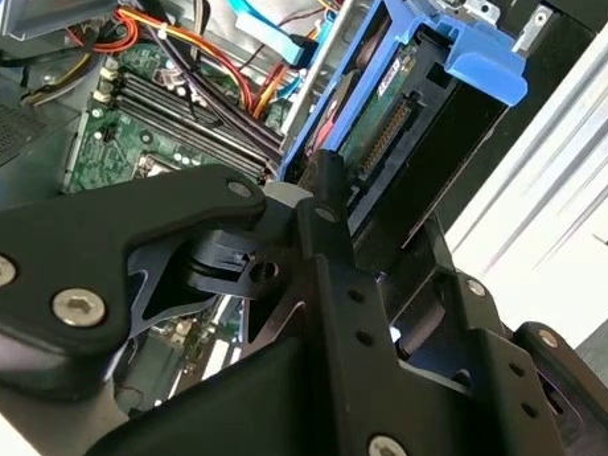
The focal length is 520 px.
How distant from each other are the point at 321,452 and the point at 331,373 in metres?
0.011

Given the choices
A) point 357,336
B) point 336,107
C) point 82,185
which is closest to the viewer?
point 357,336

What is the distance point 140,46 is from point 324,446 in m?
0.404

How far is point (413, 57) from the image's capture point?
0.131m

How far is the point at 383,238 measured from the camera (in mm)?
143

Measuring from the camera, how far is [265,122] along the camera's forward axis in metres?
0.367

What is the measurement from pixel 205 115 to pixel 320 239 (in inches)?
13.31

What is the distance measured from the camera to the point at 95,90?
41.2cm

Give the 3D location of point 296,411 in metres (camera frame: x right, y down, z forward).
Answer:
(-0.001, 0.026, 0.073)

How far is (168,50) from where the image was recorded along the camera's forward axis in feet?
1.113

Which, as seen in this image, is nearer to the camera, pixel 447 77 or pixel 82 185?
pixel 447 77

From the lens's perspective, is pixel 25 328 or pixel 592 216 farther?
pixel 592 216

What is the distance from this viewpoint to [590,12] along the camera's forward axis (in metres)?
0.219

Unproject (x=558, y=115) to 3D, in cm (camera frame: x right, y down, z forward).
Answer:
(20.5, -9.1, 41.2)

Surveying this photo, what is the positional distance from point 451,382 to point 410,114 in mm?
68

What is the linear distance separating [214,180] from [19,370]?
56 mm

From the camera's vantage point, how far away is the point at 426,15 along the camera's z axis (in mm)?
131

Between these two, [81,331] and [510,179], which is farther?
[510,179]

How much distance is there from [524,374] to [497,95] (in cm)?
6.2

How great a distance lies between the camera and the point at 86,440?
6.5 cm

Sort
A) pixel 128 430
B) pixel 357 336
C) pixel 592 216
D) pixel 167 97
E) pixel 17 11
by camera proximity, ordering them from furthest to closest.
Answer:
1. pixel 592 216
2. pixel 167 97
3. pixel 17 11
4. pixel 357 336
5. pixel 128 430

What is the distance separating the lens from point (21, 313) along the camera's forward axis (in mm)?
65

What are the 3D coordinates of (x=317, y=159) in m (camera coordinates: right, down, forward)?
(0.004, -0.020, 0.151)
